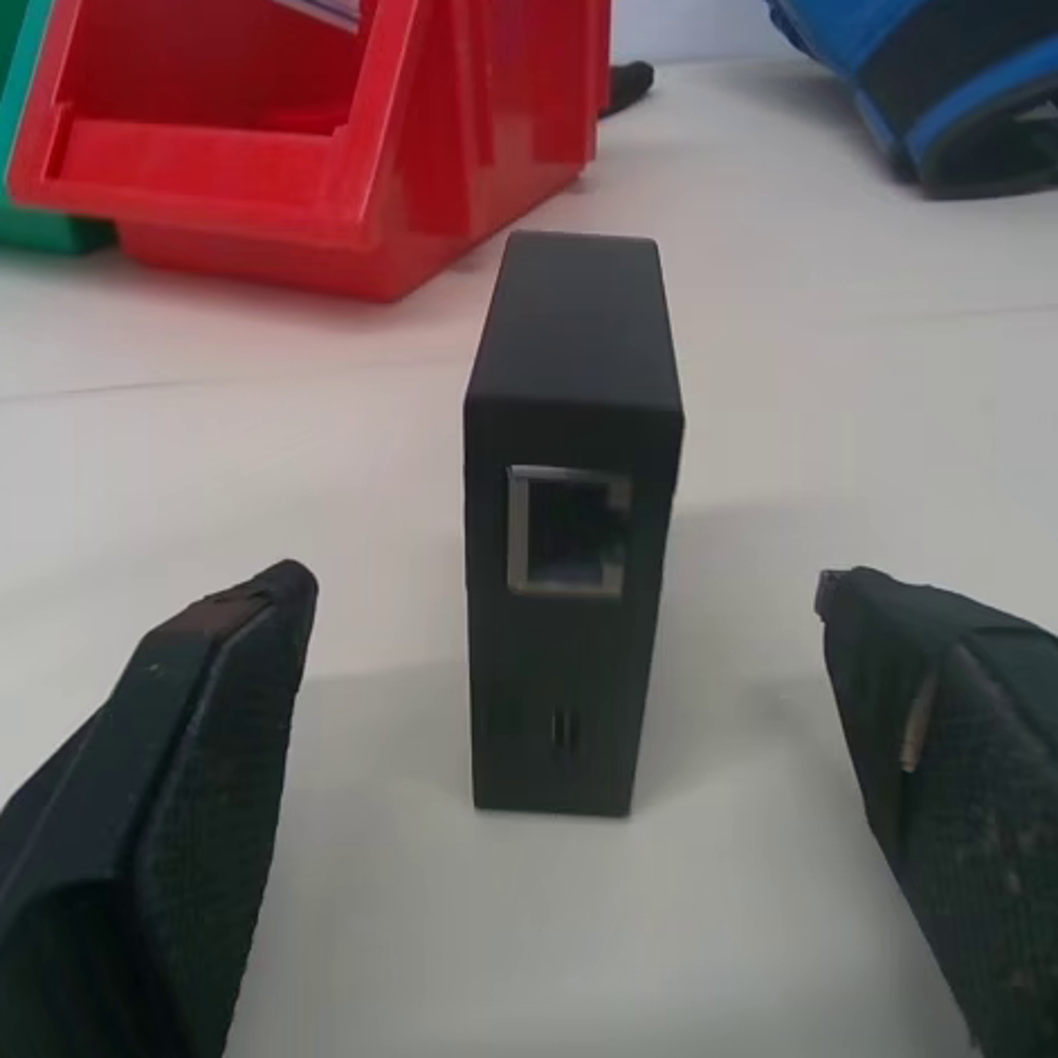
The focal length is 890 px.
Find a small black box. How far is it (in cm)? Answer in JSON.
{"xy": [573, 418], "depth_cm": 7.9}
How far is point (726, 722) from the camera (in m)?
0.122
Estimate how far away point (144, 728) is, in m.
0.066
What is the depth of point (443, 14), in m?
0.223
